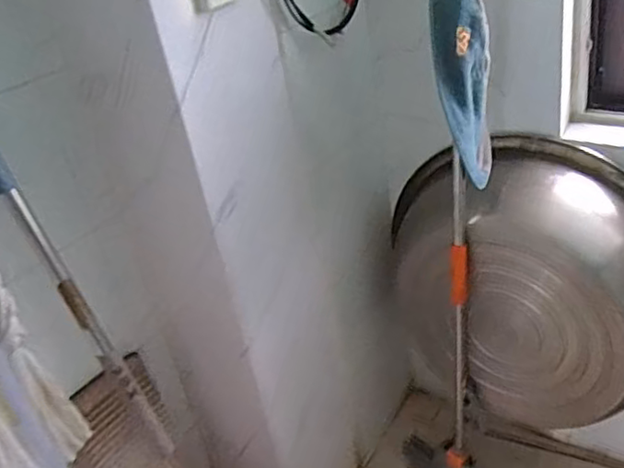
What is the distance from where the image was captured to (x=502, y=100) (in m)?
1.372

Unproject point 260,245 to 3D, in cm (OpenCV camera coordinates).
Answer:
(-9.9, 2.1, 133.5)

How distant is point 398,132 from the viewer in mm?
1570

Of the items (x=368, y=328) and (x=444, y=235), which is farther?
(x=368, y=328)

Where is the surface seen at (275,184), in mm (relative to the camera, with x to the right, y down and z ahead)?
(-70, -104, 1320)

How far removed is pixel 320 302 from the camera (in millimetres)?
1541

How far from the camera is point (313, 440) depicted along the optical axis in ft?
5.362

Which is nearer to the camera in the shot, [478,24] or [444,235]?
[478,24]

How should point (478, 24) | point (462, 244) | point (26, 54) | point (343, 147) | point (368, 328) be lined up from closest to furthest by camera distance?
point (478, 24) → point (26, 54) → point (462, 244) → point (343, 147) → point (368, 328)

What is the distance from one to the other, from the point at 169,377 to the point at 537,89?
3.473 feet

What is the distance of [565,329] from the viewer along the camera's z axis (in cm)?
134.8

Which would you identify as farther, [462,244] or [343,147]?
[343,147]

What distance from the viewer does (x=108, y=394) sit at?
4.671 feet

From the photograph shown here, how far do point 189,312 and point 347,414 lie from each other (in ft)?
1.826

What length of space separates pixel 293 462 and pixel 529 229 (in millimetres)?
792

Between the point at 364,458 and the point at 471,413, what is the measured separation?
0.397 meters

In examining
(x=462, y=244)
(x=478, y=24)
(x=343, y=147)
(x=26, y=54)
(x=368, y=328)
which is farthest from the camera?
(x=368, y=328)

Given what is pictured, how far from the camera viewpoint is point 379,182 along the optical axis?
160.7cm

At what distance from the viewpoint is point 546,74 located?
50.42 inches

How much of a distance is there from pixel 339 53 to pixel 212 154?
0.405 m

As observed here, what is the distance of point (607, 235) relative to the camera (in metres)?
1.277

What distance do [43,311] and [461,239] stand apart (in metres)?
0.776

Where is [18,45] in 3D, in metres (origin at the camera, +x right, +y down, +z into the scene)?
(-0.506, -0.334, 1.177)
